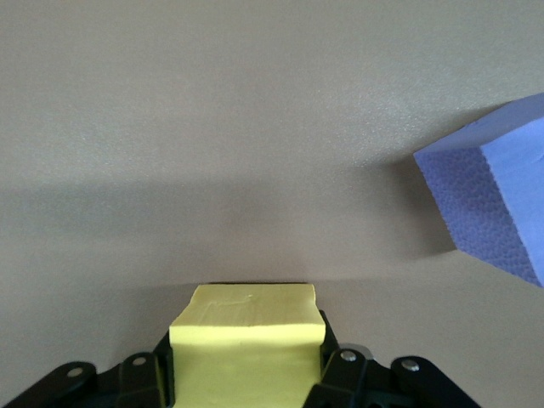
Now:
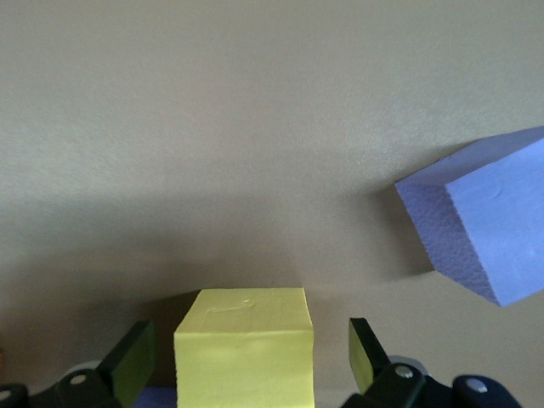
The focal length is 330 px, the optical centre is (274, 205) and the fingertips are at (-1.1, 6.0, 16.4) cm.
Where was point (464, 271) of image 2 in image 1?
[496, 248]
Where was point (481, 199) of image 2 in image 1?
[523, 163]
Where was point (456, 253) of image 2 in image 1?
[486, 228]
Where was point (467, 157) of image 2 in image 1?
[499, 120]
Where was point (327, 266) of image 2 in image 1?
[338, 245]
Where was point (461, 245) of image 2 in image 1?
[494, 218]
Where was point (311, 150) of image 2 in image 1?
[320, 117]
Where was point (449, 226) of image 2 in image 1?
[480, 196]
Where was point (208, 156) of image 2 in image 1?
[205, 125]
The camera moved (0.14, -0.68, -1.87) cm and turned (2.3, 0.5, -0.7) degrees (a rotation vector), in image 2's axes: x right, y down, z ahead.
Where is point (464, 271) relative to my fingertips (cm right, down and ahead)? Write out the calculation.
In image 1: (496, 248)
Lens distortion: small
Without the rotation = (496, 248) rotated by (-2.3, -0.5, 0.7) degrees = (493, 264)
Disparity in x = 493 - 464 = 29 px
Pixels from centre = 493 - 274 = 219 px
Depth = (focal length × move right - pixels from centre × move ahead) / disparity = (330 × 0.14 - 219 × (-1.87)) / 29 = (46.2 - (-409.53)) / 29 = 455.73 / 29 = 15.7 cm
Right of the camera ≈ 9.2 cm
Down from the camera ≈ 3.2 cm
Offset = (right, down, depth) - fingertips = (9.2, 3.2, 15.7) - (-1.1, 6.0, 16.4) = (10.3, -2.8, -0.7) cm
If I closed now, would that point be between the fingertips? no
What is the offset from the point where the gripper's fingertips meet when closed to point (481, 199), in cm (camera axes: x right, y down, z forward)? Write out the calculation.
In image 1: (523, 163)
Lens distortion: small
Without the rotation = (523, 163) rotated by (-2.3, -0.5, 0.7) degrees = (518, 180)
Disparity in x = 518 - 481 = 37 px
Pixels from centre = 518 - 274 = 244 px
Depth = (focal length × move right - pixels from centre × move ahead) / disparity = (330 × 0.14 - 244 × (-1.87)) / 37 = (46.2 - (-456.28)) / 37 = 502.48 / 37 = 13.6 cm
Right of the camera ≈ 8.7 cm
Down from the camera ≈ -0.2 cm
Offset = (right, down, depth) - fingertips = (8.7, -0.2, 13.6) - (-1.1, 6.0, 16.4) = (9.8, -6.2, -2.8) cm
If I closed now, would that point be between the fingertips? no
